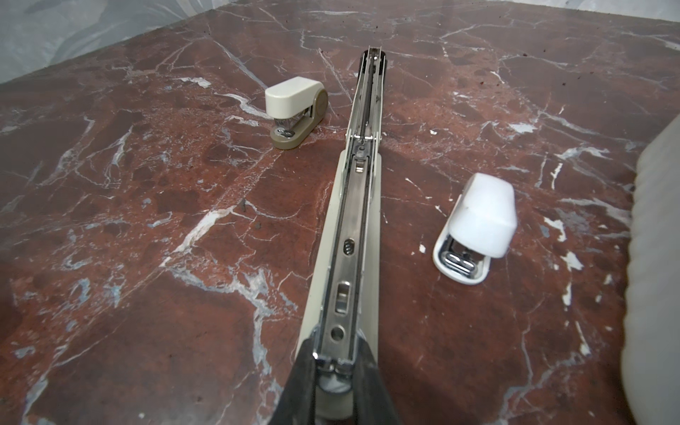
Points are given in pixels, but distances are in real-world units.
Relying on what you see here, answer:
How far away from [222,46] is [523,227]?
1.358 feet

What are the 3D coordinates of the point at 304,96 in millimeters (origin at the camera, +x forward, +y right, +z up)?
(192, -21, 89)

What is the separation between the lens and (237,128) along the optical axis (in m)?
0.225

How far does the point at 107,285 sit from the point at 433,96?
0.983ft

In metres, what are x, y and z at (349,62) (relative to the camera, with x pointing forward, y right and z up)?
(0.300, 0.022, 0.179)

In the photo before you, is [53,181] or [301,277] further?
[53,181]

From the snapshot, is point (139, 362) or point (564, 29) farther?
point (564, 29)

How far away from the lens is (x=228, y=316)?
0.413ft

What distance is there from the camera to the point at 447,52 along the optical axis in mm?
306

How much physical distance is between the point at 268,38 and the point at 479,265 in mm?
395

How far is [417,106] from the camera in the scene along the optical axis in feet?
0.775

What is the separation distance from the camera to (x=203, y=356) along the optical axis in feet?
0.378

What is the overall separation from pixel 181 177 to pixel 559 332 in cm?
25.3

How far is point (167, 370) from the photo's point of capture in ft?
0.368

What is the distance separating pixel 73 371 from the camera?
0.372 feet

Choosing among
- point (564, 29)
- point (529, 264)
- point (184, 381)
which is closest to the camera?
point (184, 381)

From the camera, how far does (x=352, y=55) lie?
1.020 ft
